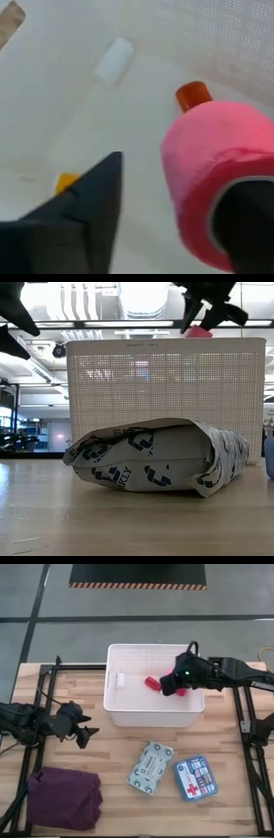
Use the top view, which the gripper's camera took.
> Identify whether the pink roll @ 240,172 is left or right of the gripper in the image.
right
